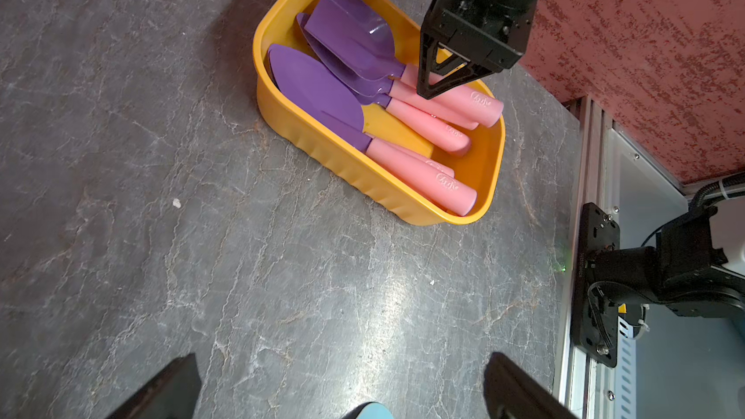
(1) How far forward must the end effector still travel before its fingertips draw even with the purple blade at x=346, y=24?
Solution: Roughly 268 millimetres.
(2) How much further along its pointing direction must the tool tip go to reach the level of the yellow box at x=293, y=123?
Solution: Estimated 176 millimetres.
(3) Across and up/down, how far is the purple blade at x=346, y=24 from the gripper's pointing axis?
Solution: Move the gripper 8 millimetres right and 101 millimetres up.
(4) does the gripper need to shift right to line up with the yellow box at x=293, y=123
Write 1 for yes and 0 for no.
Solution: 0
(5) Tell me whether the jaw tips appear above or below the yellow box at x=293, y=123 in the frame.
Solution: The jaw tips appear below the yellow box at x=293, y=123 in the frame.
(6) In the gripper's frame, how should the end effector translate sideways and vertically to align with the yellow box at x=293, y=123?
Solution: The alignment correction needed for the yellow box at x=293, y=123 in the gripper's frame is 36 millimetres left and 33 millimetres up.
